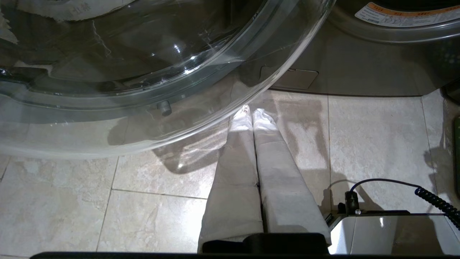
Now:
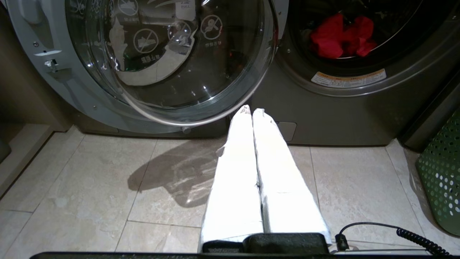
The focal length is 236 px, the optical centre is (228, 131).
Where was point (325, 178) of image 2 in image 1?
[341, 139]
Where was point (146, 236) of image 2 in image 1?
[135, 207]
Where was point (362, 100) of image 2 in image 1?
[420, 48]
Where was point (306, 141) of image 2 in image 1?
[325, 90]
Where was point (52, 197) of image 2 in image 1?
[20, 160]
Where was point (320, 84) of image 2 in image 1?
[366, 21]
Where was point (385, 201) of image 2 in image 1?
[407, 167]
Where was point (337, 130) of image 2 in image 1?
[369, 80]
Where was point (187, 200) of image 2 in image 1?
[179, 165]
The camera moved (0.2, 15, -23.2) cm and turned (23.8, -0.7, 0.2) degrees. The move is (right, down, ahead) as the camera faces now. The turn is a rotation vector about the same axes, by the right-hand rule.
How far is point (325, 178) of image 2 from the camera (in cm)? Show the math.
In image 1: (341, 139)
Lens distortion: small
Without the rotation = (341, 139) rotated by (-23.8, 0.7, -0.2) degrees = (357, 245)
Parallax in y = 245 - 178 = 67 px
Pixels from centre = 245 - 131 = 114 px
Depth = (focal length × move down - pixels from centre × move ahead) / parallax = (236 × 15 - 114 × (-23.2)) / 67 = (3540 - (-2644.8)) / 67 = 6184.8 / 67 = 92.3 cm
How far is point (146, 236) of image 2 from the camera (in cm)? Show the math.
In image 1: (135, 207)
Lens distortion: small
Without the rotation = (135, 207) rotated by (-23.8, 0.7, -0.2) degrees = (114, 340)
Parallax in y = 340 - 236 = 104 px
Pixels from centre = 340 - 131 = 209 px
Depth = (focal length × move down - pixels from centre × move ahead) / parallax = (236 × 15 - 209 × (-23.2)) / 104 = (3540 - (-4848.8)) / 104 = 8388.8 / 104 = 80.7 cm
